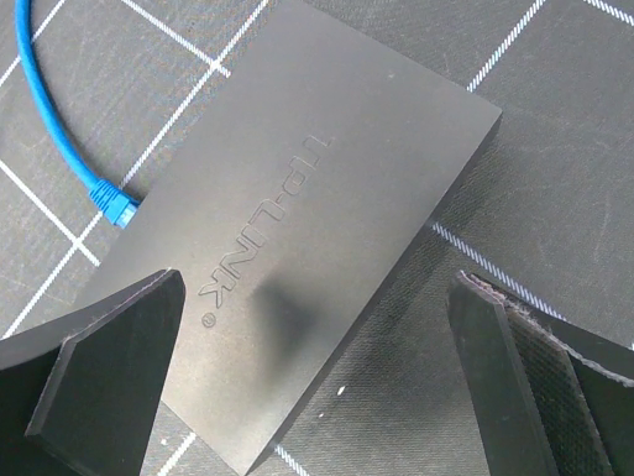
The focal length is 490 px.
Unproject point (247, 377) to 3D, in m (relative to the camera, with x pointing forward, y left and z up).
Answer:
(0.175, 0.025, -0.050)

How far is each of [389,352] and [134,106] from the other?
0.547ft

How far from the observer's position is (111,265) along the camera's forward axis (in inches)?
7.73

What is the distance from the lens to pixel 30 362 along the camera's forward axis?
7.8 cm

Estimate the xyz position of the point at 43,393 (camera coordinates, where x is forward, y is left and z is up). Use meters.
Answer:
(0.080, 0.045, -0.025)

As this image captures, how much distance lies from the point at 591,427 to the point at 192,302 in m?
0.143

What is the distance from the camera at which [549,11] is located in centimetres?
18.9

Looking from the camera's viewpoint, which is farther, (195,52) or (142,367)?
(195,52)

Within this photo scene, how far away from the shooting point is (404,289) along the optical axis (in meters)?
0.189

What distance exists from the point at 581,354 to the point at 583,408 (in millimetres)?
12

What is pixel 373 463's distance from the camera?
18.3 centimetres

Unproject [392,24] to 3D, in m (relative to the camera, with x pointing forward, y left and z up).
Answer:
(0.206, -0.033, 0.092)

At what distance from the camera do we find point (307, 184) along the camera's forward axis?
7.02 inches

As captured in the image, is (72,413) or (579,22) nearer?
(72,413)

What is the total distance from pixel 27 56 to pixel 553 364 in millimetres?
281

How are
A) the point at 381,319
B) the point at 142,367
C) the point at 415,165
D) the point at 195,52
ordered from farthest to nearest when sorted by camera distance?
the point at 195,52 → the point at 381,319 → the point at 415,165 → the point at 142,367

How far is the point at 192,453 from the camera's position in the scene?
20.3cm

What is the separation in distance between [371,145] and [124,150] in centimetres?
12.8

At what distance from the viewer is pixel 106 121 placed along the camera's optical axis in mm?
238

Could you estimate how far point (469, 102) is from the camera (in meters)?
0.167

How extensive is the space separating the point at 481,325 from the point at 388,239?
2.00 inches

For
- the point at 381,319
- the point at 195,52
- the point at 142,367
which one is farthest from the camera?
the point at 195,52

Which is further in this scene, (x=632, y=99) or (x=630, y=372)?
(x=632, y=99)
